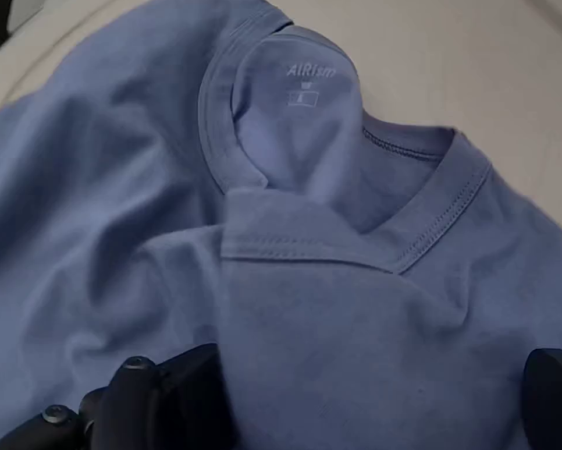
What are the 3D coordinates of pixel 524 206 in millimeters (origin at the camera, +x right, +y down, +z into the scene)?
(129, -8, 143)

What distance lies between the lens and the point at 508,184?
0.478ft

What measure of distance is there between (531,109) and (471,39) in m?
0.09

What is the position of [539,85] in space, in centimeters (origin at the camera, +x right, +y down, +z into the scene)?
(18.8, -10.6, 17.8)

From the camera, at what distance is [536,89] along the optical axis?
0.18 metres

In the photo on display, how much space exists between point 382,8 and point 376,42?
63mm

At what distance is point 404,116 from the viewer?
0.18 m

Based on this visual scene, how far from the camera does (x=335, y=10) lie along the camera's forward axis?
0.25m

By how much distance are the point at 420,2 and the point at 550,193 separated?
0.23m

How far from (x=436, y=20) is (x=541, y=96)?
120 millimetres

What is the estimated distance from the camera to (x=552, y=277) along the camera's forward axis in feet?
0.40

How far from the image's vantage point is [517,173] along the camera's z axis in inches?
5.81

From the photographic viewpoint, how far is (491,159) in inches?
6.08

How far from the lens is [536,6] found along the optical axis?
238mm

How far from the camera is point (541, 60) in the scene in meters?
0.19

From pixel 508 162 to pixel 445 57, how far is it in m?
0.10

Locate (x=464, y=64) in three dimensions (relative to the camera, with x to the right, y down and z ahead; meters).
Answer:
(0.129, -0.119, 0.196)
